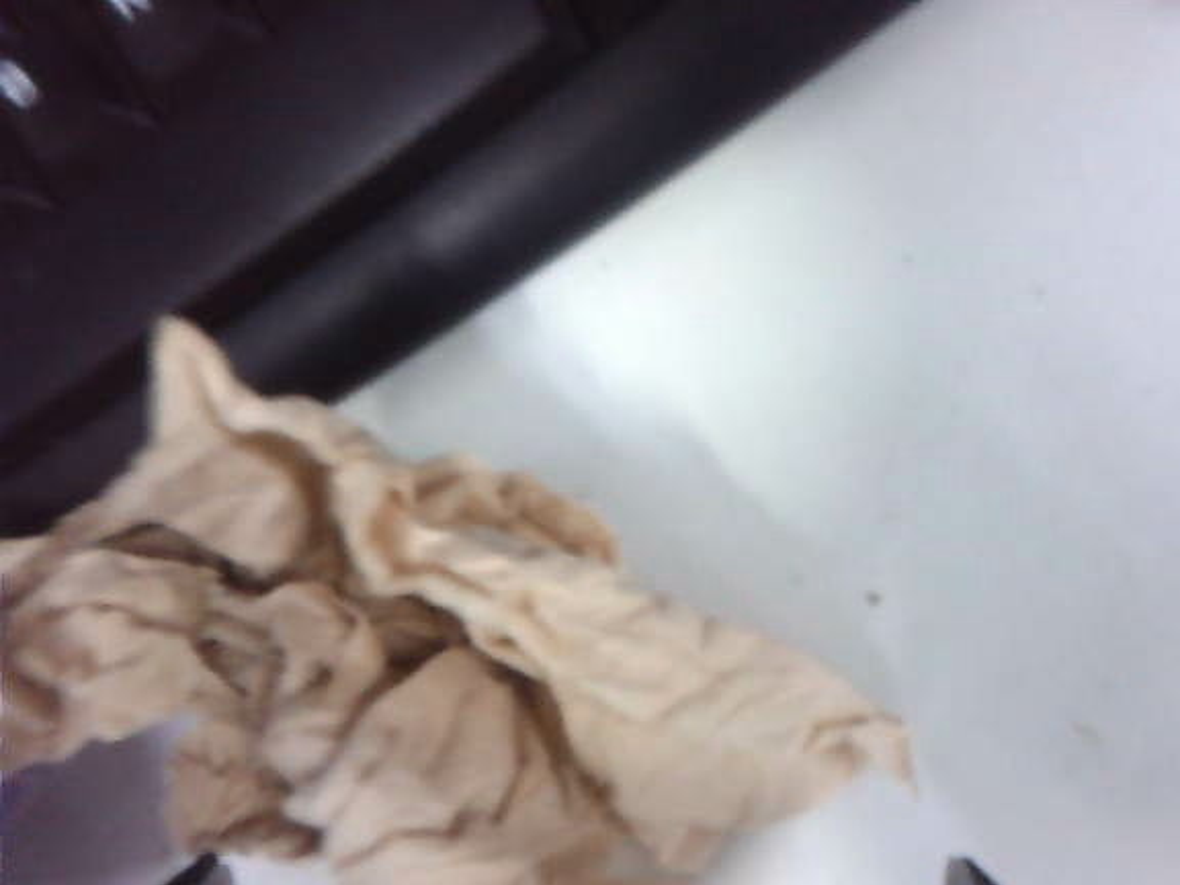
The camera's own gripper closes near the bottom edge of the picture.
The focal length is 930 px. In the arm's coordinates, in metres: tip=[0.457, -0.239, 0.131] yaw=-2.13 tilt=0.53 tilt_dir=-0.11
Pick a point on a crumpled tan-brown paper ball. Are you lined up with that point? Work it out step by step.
Crumpled tan-brown paper ball: pixel (433, 718)
Spot straight below the gripper: (624, 814)
Gap right in the picture ≈ -0.020 m
Gap up in the picture ≈ 0.012 m
Picture right, in the arm's axes = (cos(yaw), sin(yaw)) = (cos(-2.13), sin(-2.13)) = (-0.531, -0.848)
Picture up, in the arm's axes = (-sin(yaw), cos(yaw)) = (0.848, -0.531)
Move = gap right × picture right + gap up × picture up = -0.020 × (-0.531, -0.848) + 0.012 × (0.848, -0.531) = (0.021, 0.011) m
Target = tip + move = (0.457, -0.239) + (0.021, 0.011) = (0.478, -0.228) m
Distance to move = √(0.021² + 0.011²) = 0.024 m
Lined up (within 0.02 m)? 0.024 ≥ 0.02, so no
